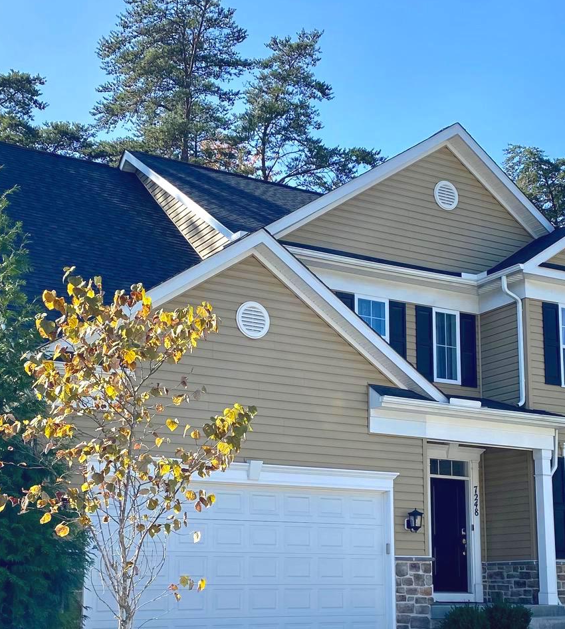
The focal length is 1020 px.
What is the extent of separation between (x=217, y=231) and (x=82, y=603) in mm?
7134

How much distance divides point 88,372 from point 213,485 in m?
6.14

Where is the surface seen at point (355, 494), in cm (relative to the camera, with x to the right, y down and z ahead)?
(102, 251, 1411)

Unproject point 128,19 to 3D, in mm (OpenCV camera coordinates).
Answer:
(-5637, -10796, 37685)

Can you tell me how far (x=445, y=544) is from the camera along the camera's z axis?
17335 mm

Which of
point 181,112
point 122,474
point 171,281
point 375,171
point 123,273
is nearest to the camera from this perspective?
point 122,474

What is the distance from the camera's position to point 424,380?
14.7 metres

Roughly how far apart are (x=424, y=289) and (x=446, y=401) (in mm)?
3814

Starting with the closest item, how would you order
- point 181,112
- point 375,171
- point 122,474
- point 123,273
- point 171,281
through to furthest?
point 122,474 → point 171,281 → point 123,273 → point 375,171 → point 181,112

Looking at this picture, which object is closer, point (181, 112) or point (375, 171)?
point (375, 171)

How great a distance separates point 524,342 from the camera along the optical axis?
17657 millimetres

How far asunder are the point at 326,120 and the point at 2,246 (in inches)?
1071

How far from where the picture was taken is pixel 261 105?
121 ft

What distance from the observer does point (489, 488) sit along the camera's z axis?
1786cm

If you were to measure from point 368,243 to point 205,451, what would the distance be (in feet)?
36.5

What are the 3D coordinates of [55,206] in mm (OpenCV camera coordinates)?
(-3707, -1768, 16676)

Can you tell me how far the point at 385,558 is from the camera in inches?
558

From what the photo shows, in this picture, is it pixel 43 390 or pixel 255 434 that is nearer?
pixel 43 390

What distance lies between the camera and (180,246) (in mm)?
17224

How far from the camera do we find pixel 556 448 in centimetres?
1655

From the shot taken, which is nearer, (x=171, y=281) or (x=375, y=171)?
(x=171, y=281)

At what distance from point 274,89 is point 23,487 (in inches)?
1160

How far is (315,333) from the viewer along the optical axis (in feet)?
46.1
